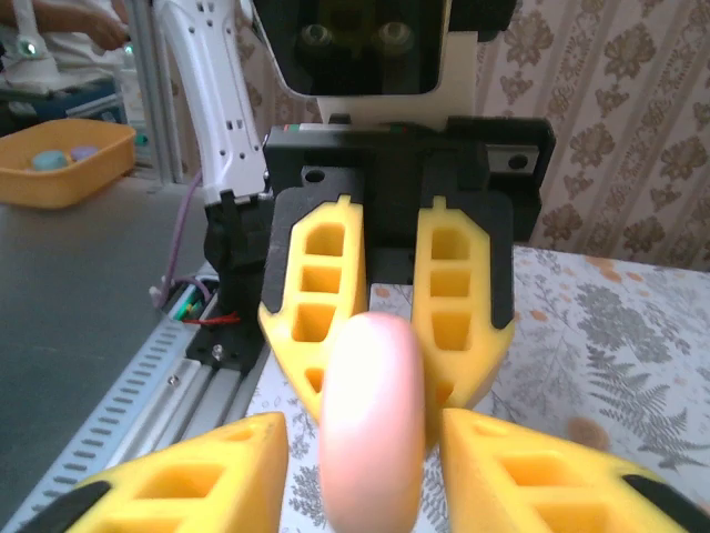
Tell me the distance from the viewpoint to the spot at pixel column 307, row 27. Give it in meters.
0.110
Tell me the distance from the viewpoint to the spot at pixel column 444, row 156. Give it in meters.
0.131
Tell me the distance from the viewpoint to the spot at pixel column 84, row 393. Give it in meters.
0.396
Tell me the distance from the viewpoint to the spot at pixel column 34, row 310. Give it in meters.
0.478
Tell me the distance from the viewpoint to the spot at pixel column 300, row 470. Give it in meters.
0.355
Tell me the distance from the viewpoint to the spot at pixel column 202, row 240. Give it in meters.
0.631
